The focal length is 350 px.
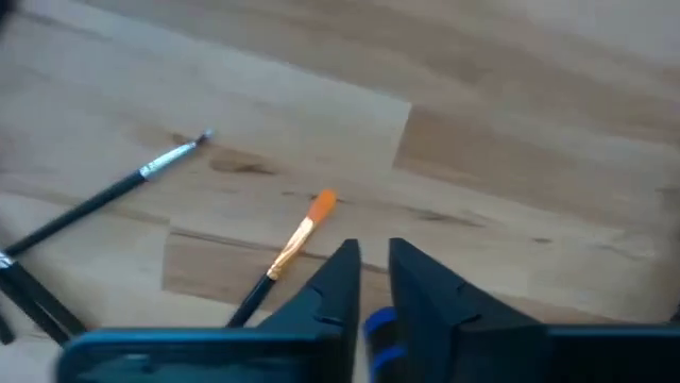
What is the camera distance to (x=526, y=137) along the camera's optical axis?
0.561 feet

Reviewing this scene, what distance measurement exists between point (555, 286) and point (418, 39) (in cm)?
16.1

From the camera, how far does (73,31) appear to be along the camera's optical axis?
0.145m

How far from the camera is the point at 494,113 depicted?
16.6 cm

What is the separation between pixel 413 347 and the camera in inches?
3.18

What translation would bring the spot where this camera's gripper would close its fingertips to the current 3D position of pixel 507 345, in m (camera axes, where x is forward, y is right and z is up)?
(-0.066, 0.010, -0.001)

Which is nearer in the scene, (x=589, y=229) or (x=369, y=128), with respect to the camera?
(x=369, y=128)

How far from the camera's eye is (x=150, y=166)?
0.164 metres

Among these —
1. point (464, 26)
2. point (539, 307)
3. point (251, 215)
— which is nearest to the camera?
point (464, 26)

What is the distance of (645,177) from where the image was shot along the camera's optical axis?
0.182m

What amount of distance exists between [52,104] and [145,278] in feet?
0.310

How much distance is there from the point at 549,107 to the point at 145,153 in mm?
197

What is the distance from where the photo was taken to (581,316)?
8.25 inches

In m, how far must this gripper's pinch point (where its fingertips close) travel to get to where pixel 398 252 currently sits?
0.017

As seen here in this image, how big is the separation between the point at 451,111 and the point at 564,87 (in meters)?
0.056

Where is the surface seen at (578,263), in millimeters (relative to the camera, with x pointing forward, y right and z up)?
(197, 134, -42)

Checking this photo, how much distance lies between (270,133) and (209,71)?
3.8cm

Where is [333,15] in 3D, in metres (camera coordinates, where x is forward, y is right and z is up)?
(0.148, -0.006, 0.076)

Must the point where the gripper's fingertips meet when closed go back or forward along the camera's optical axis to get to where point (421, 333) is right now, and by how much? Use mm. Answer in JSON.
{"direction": "back", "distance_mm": 34}

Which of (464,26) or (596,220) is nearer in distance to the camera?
(464,26)

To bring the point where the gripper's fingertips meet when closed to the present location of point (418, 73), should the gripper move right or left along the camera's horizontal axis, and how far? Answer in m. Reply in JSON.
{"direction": "right", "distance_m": 0.022}

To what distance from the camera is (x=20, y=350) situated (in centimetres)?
19.4

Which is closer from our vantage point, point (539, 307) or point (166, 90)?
point (166, 90)

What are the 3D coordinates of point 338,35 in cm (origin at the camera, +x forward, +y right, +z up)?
(15.1, -0.4, 6.8)

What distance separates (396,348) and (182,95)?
0.158 meters

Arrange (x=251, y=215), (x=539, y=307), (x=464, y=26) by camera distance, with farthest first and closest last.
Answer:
1. (x=539, y=307)
2. (x=251, y=215)
3. (x=464, y=26)

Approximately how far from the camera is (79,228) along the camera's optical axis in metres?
0.173
